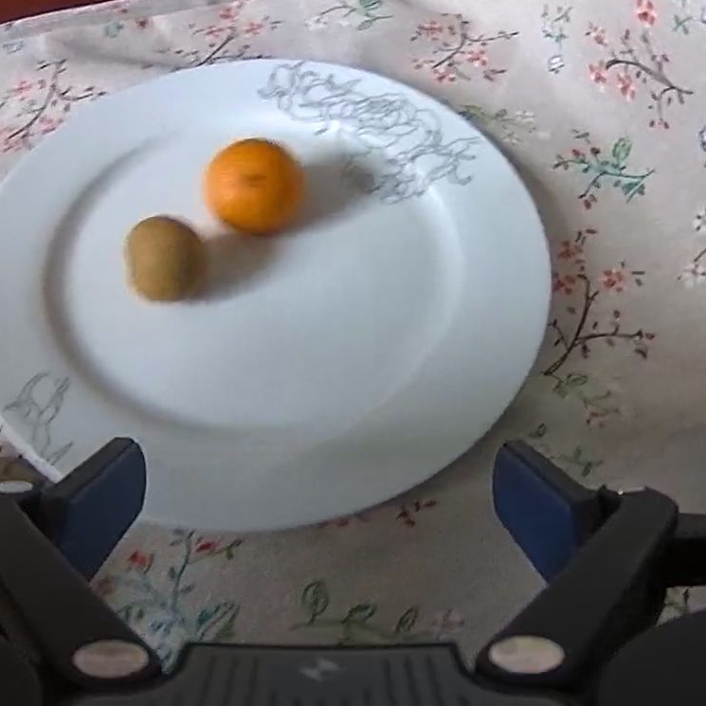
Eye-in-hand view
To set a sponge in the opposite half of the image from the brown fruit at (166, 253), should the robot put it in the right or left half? Right
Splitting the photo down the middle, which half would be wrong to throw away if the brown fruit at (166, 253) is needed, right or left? Left
